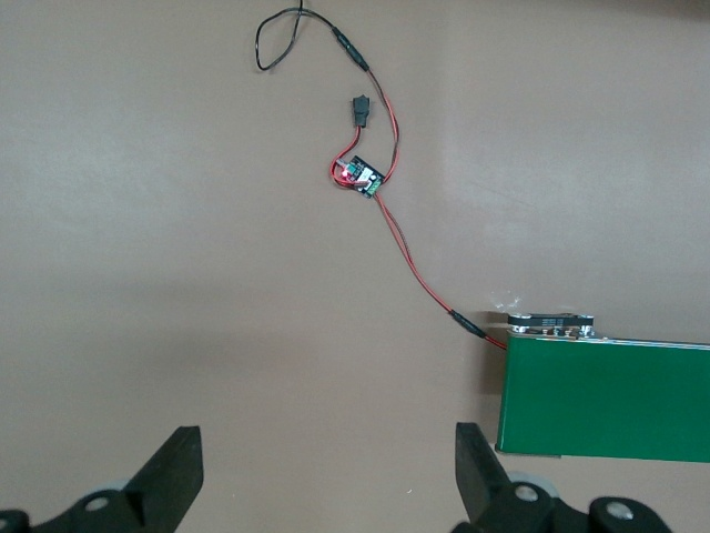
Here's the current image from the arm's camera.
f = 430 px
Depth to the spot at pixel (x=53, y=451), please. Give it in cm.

Around 60.0 cm.

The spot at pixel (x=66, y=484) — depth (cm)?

Roughly 60.5 cm from the viewpoint.

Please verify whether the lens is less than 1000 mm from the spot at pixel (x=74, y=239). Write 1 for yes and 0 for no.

1

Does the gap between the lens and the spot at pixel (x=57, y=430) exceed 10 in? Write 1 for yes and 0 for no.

1

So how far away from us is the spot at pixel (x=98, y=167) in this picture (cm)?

Depth: 56.5 cm.

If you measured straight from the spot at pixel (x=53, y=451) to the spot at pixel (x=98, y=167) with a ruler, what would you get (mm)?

Straight line: 402 mm.

